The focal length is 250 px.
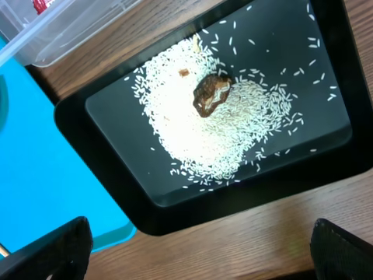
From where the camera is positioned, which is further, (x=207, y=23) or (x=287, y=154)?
(x=287, y=154)

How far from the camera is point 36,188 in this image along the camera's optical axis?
360mm

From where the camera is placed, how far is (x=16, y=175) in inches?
14.02

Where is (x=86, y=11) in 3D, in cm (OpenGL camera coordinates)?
(-9.2, 11.8, -23.5)

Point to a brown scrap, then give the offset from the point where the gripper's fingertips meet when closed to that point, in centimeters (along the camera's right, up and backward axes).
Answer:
(211, 92), offset (1.9, 7.9, -13.7)

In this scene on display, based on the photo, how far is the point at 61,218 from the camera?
1.242ft

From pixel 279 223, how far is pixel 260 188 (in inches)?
2.97

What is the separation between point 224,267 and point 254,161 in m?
0.188

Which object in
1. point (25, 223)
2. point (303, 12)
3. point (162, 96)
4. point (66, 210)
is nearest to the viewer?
point (303, 12)

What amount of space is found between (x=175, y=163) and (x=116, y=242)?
0.157 m

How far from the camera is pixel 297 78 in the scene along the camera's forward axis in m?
0.231

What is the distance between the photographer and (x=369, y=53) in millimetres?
213

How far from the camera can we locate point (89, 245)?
98mm

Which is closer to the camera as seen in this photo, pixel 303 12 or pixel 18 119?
pixel 303 12

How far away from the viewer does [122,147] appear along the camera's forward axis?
0.302m

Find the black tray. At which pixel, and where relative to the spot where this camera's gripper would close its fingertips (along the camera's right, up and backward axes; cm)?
[357, 151], offset (16.4, 2.3, -14.4)

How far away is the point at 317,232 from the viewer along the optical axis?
0.088 m

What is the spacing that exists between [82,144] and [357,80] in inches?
10.55

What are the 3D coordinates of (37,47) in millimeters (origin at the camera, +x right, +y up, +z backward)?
(-147, 92, -256)
